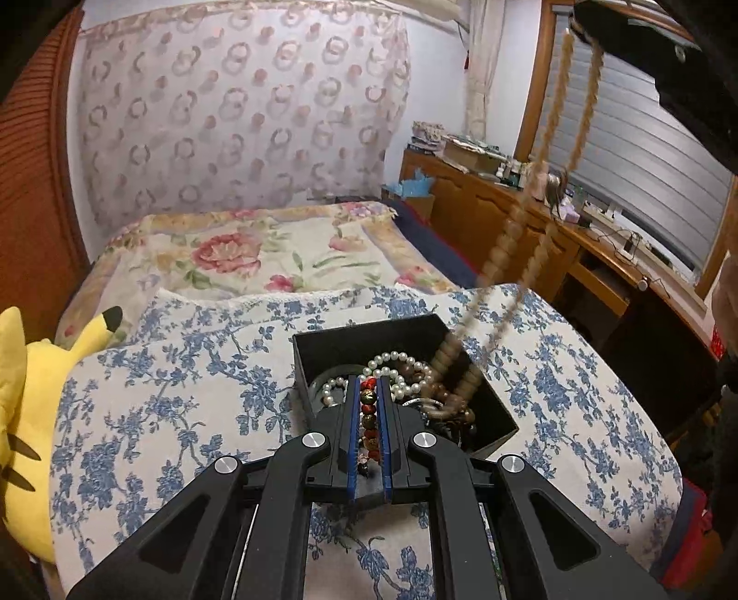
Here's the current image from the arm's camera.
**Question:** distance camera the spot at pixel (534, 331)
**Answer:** The camera is 351 mm from the spot at pixel (534, 331).

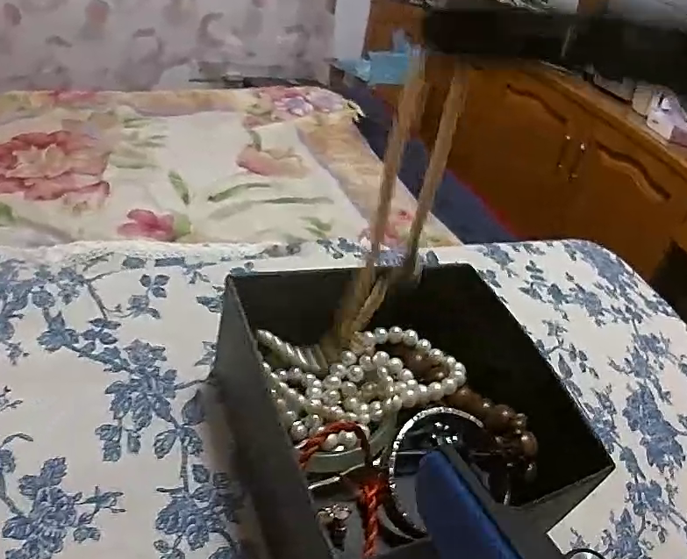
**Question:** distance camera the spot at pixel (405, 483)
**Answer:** The camera is 224 mm from the spot at pixel (405, 483).

